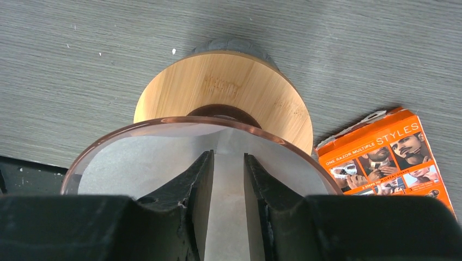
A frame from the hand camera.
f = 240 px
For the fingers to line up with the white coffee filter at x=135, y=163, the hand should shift 4.6 centimetres to the left.
